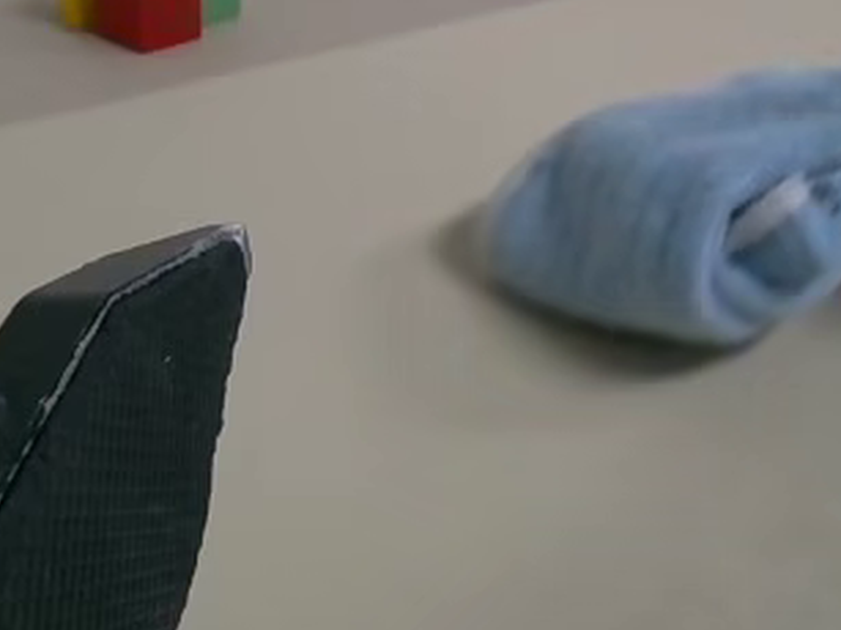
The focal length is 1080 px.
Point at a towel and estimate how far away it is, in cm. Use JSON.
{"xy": [699, 217], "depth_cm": 30.2}
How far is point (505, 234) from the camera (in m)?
0.347
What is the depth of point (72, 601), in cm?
6.7
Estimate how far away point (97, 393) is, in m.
0.071
